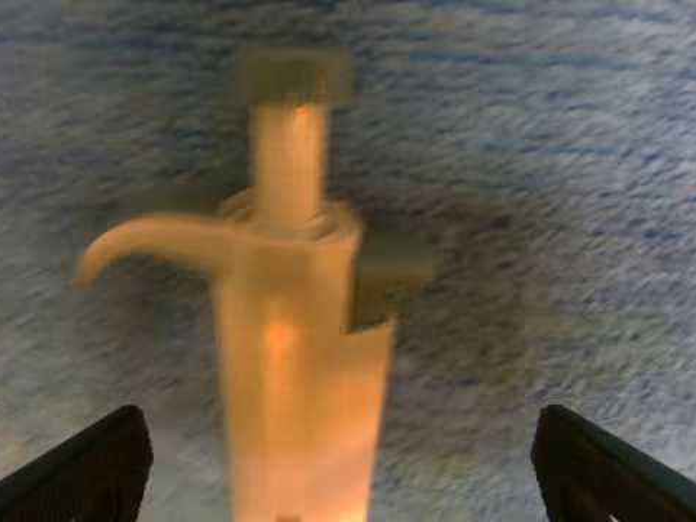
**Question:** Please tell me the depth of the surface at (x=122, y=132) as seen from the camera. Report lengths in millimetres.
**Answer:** 91

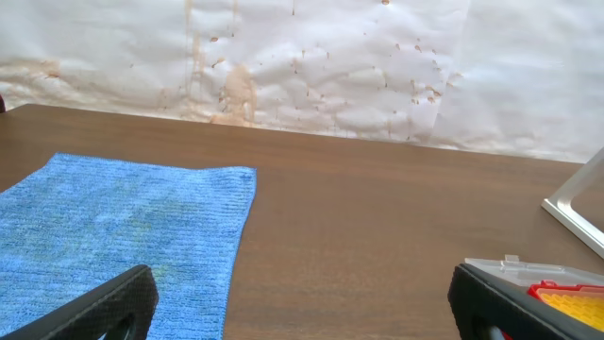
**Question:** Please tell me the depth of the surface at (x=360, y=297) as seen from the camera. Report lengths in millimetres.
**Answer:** 294

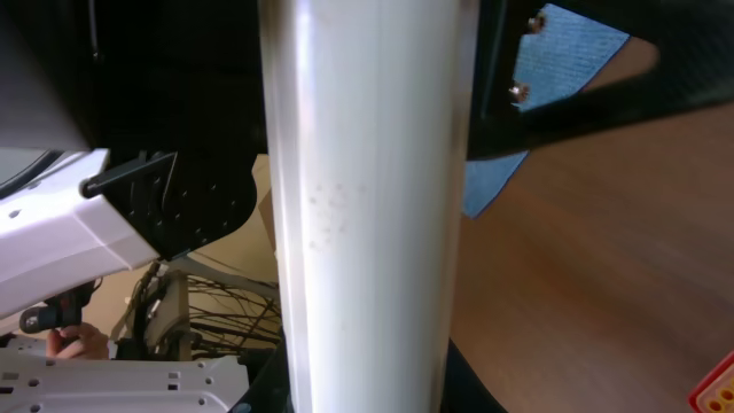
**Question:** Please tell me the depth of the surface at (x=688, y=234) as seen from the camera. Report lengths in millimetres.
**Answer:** 304

